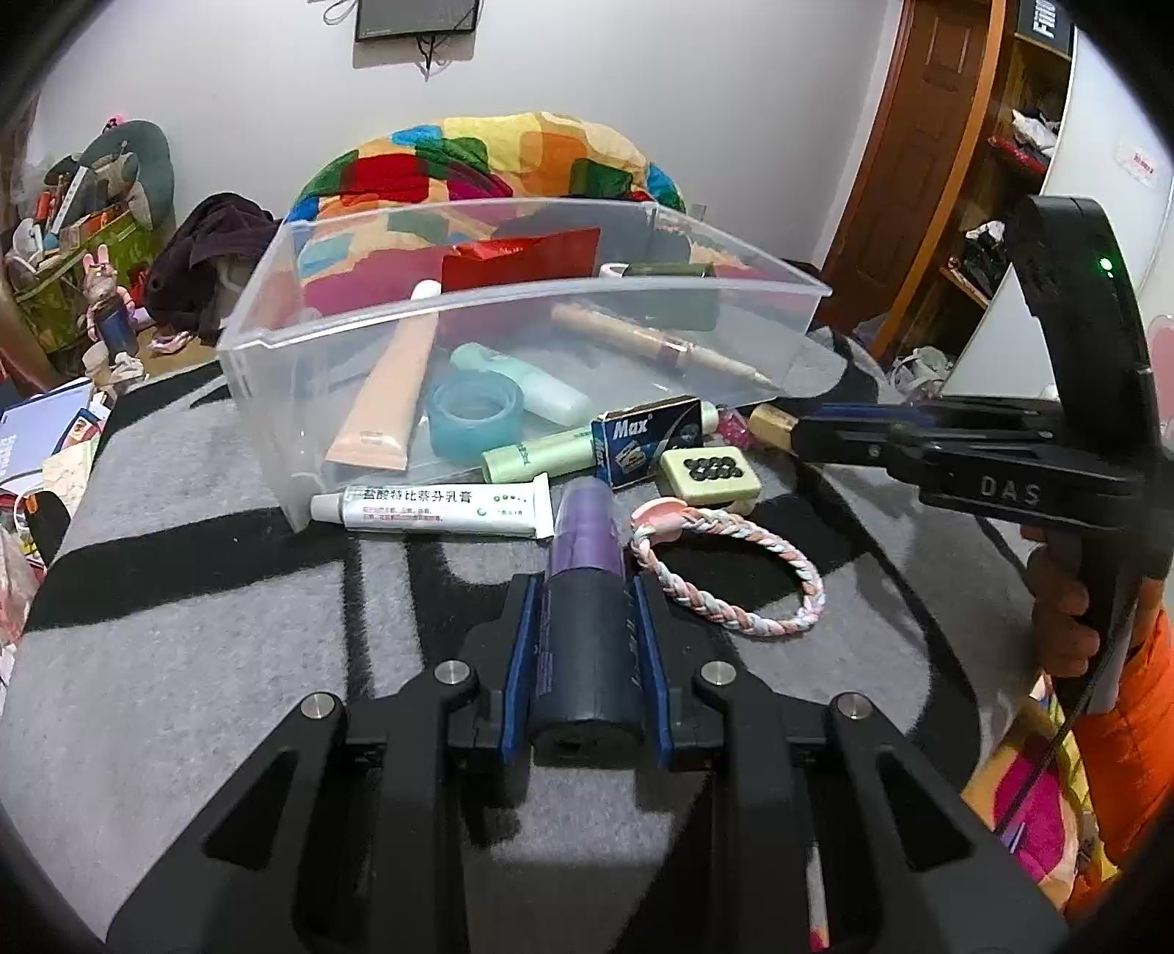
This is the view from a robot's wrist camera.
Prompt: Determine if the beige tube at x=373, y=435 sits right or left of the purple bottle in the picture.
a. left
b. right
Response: a

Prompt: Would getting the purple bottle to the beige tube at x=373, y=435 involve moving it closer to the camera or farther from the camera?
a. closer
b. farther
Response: b

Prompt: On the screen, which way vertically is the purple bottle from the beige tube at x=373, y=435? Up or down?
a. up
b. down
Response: b

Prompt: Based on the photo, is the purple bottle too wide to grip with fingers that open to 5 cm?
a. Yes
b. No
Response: b

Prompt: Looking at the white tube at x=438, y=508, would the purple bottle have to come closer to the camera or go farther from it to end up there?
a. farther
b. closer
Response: a

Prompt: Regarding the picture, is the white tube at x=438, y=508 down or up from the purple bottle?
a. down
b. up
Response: b

